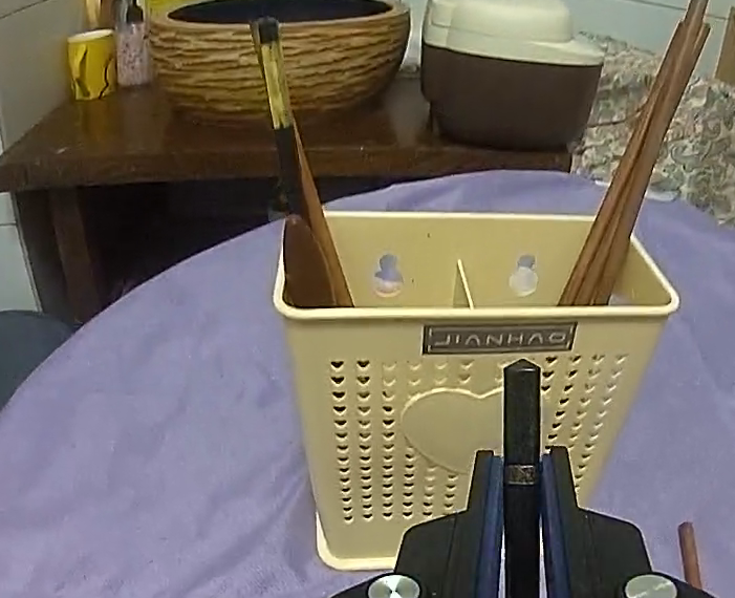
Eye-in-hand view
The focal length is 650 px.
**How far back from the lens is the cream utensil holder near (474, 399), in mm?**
Around 226 millimeters.

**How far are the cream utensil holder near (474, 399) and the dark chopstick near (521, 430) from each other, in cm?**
Roughly 10.9 centimeters.

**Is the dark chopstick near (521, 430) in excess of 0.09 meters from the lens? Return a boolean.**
true

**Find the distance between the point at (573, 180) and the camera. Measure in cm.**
It's roughly 61.9 centimeters from the lens.

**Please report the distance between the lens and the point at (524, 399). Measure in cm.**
The depth is 12.0 centimeters.

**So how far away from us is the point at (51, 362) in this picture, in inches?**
I'd estimate 16.2 inches.

